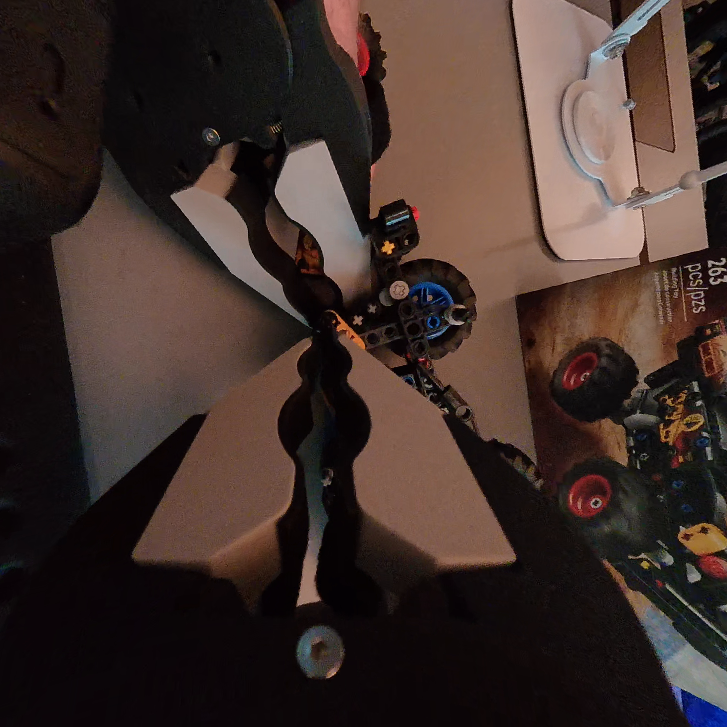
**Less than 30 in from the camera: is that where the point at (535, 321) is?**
yes

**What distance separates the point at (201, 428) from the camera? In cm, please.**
Roughly 8.6 cm from the viewpoint.

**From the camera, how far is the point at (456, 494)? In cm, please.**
Maybe 7.6 cm.

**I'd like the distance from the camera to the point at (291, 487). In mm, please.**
The point at (291, 487) sits about 74 mm away.

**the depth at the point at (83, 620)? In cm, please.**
The depth is 5.1 cm.

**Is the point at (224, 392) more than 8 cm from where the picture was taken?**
yes

